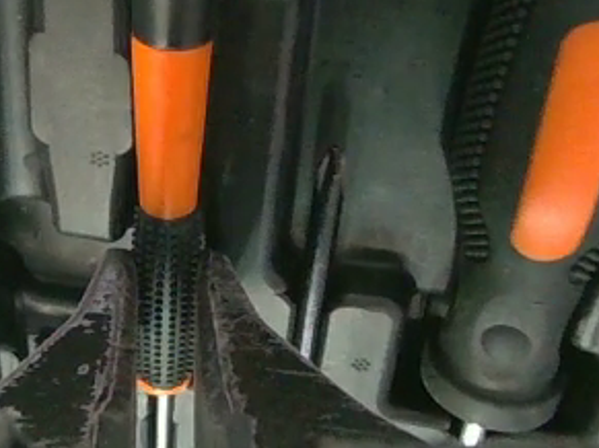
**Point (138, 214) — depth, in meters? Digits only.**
0.133

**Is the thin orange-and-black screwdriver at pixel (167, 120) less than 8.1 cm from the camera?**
no

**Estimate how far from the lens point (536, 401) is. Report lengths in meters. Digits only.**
0.152

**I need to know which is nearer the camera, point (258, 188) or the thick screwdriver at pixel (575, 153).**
thick screwdriver at pixel (575, 153)

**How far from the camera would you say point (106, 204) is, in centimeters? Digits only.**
14.4

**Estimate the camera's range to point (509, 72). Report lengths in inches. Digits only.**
4.8

